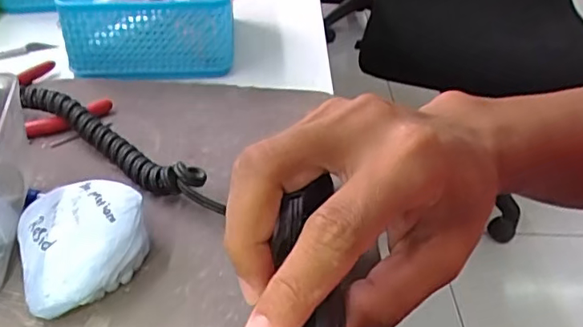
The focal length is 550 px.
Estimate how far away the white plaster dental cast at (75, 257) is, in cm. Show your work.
Edge pixels: (85, 180), (84, 305)
True size ≈ 5.8 cm
Size in pixels = √((85 − 84)² + (305 − 180)²) = 125 px
Depth = focal length × true size / size in pixels = 550 × 5.8 / 125 = 25.5 cm
